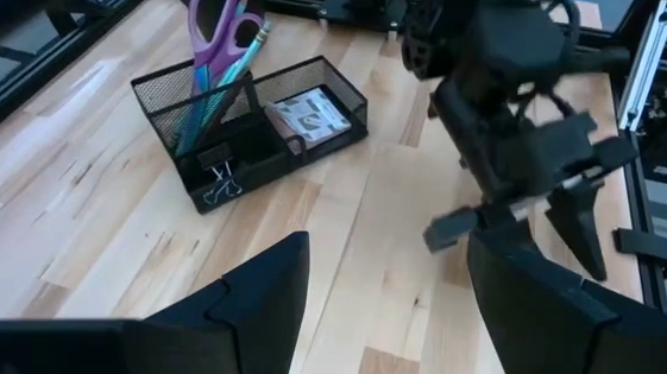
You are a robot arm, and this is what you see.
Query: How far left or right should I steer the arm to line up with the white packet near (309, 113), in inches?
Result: left 2.6 inches
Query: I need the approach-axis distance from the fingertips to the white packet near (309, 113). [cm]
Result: 36.0 centimeters
